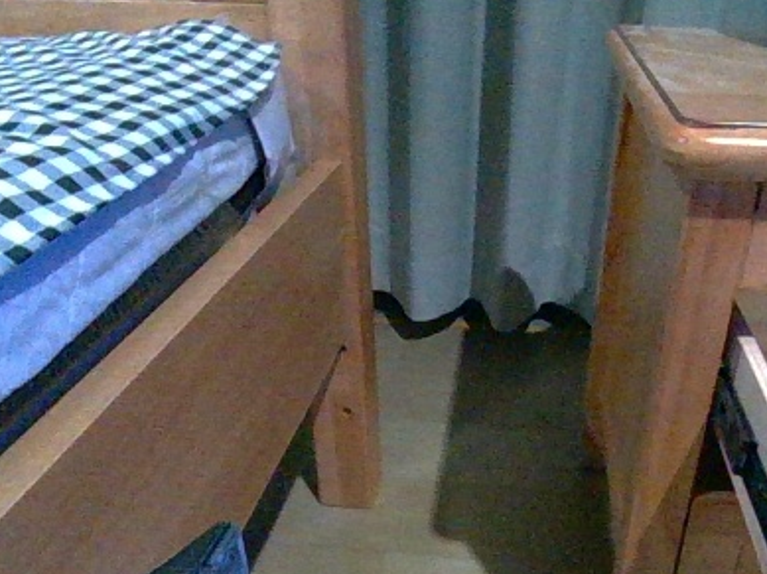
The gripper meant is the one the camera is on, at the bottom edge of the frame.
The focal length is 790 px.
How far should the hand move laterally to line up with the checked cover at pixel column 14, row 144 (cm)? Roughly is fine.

21 cm left

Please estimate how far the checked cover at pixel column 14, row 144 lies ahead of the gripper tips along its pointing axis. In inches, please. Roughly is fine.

10 in

